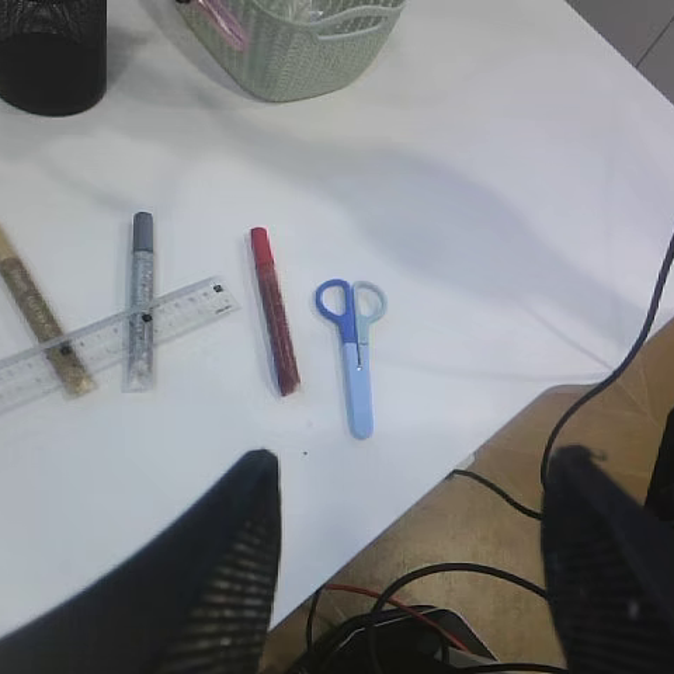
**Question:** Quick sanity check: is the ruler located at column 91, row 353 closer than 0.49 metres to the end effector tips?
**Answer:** Yes.

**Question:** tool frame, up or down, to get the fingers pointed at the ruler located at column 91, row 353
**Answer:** Down.

